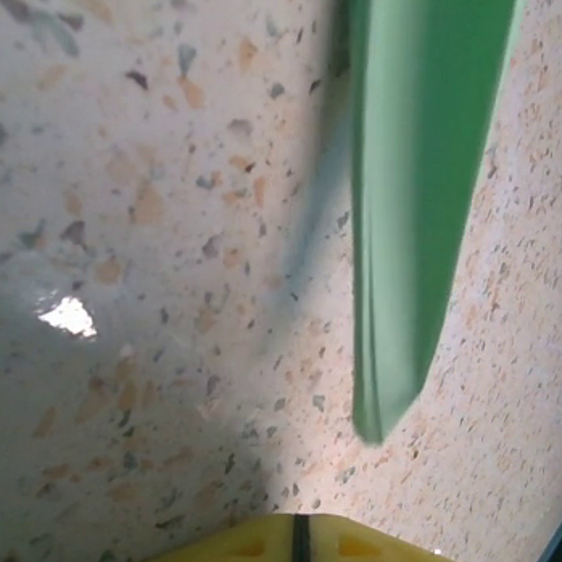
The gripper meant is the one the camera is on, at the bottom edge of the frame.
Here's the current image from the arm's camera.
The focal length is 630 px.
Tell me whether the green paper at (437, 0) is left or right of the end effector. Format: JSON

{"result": "right"}

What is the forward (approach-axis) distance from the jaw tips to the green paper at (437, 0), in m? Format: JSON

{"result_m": 0.01}

